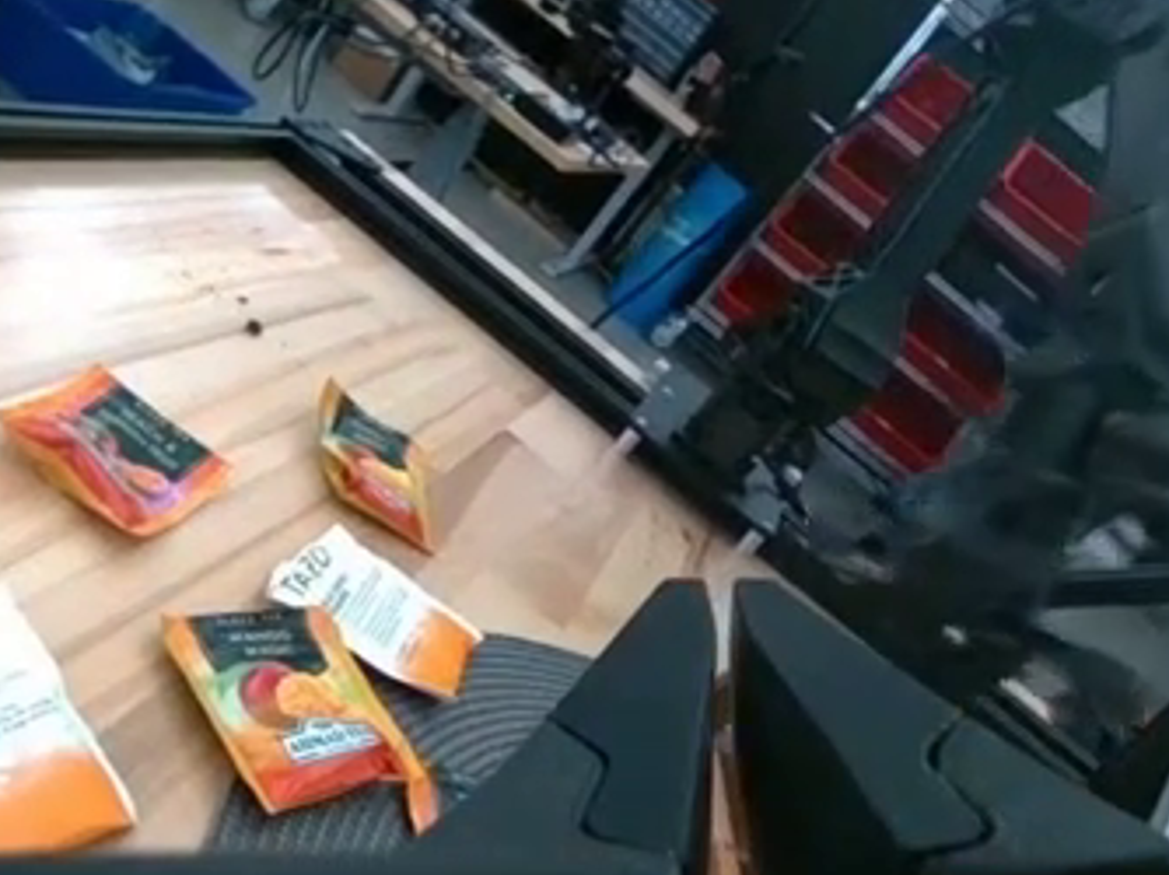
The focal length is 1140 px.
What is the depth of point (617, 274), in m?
4.96
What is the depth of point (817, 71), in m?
4.71
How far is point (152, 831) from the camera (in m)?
0.29
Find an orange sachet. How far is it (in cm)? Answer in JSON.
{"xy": [110, 449], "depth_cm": 40.2}
